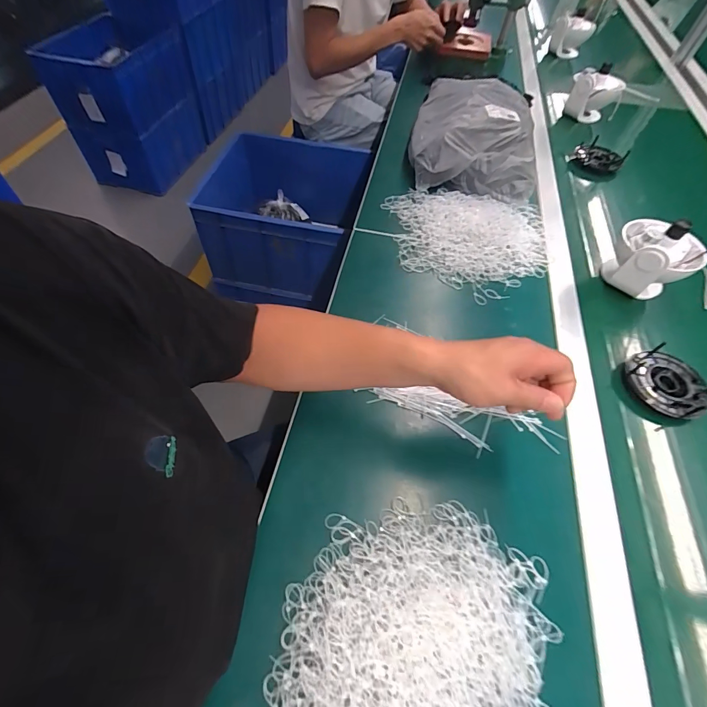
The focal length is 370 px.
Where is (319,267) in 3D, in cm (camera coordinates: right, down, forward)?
(-10.2, -24.8, 105.1)

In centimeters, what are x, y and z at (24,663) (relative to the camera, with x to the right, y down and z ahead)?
(-15.1, 14.2, 15.9)

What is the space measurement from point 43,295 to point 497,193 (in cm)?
76.6

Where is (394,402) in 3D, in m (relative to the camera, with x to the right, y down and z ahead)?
(0.052, 0.064, 0.490)

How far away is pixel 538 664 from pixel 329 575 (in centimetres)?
20.1

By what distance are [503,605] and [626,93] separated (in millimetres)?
1180

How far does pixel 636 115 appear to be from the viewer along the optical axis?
1248mm

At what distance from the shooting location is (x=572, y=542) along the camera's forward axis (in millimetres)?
435

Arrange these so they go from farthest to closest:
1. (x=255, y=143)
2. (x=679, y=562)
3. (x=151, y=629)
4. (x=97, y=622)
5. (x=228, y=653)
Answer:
(x=255, y=143)
(x=679, y=562)
(x=228, y=653)
(x=151, y=629)
(x=97, y=622)

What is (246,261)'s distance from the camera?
42.53 inches

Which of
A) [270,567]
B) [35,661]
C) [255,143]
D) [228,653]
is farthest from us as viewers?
[255,143]

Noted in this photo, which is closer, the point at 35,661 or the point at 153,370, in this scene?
the point at 35,661

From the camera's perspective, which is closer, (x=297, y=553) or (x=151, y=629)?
(x=151, y=629)

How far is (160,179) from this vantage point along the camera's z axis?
1.714 meters

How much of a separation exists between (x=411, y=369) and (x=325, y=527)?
198 mm

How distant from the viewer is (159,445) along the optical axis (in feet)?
0.819

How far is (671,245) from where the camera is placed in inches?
23.30

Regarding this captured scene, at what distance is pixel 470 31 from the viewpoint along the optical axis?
1.128 m

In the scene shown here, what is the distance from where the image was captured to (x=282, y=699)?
318mm

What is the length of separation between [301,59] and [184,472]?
132.2cm

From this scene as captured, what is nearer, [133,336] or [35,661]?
[35,661]

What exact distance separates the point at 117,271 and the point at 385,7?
4.623 ft

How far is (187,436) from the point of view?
0.287 metres
